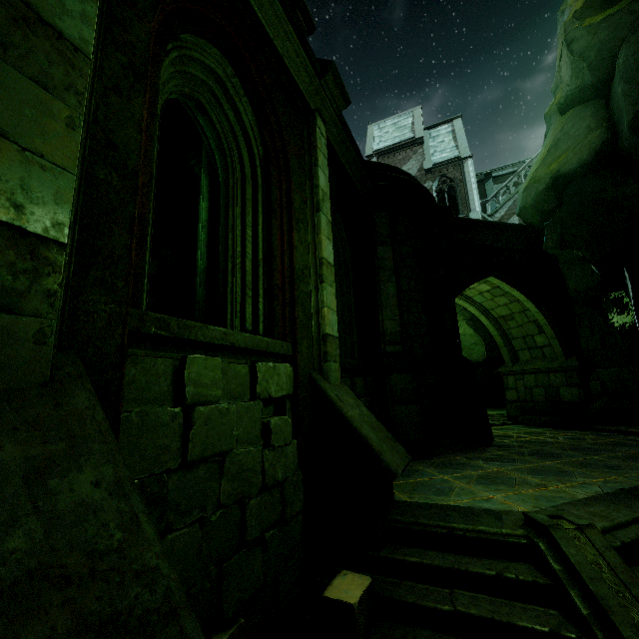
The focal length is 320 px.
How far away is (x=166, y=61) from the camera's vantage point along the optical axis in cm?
330

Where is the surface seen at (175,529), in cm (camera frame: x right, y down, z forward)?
(-108, 157, 239)

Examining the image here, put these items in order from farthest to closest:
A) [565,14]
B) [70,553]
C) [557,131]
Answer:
[565,14] > [557,131] > [70,553]

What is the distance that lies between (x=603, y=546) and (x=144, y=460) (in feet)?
14.0

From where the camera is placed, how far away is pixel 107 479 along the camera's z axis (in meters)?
1.42

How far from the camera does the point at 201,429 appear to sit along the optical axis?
8.71 ft

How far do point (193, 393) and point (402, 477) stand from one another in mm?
4728

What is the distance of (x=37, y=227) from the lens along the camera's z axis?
5.31 feet

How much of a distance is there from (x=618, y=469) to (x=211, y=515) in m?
7.08

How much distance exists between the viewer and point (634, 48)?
771cm

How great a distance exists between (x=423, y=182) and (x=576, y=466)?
27.8 meters

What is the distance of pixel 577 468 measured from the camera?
5945 millimetres

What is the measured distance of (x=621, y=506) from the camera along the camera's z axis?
13.4 ft

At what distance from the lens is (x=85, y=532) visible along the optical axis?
121cm

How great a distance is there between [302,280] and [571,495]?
4990 millimetres

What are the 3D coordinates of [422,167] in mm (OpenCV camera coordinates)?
(9435, -13902, 29172)

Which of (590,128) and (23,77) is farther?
(590,128)

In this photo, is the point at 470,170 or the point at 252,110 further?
the point at 470,170

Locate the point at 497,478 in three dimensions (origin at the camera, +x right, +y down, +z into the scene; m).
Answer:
(3.11, 2.77, 5.57)

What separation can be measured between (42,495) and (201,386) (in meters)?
1.58

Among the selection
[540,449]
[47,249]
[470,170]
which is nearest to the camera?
[47,249]

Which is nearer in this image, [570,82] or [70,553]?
[70,553]

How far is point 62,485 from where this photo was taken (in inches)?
50.3
